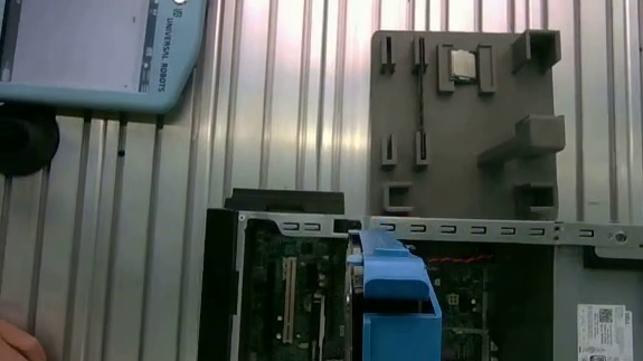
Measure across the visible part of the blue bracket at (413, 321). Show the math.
Physical size ≈ 2.0 cm
Opposite edges: (363, 326), (441, 319)
Size in pixels = √((441 − 363)² + (326 − 319)²) = 78 px
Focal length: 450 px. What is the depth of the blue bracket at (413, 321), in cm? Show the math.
Depth = focal length × physical size / size in pixels = 450 × 2.0 / 78 = 11.5 cm
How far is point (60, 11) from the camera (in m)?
0.472
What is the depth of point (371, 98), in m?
0.501
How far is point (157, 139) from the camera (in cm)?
49.3
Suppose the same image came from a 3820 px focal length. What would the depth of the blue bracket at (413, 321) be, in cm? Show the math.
Depth = focal length × physical size / size in pixels = 3820 × 2.0 / 78 = 97.9 cm
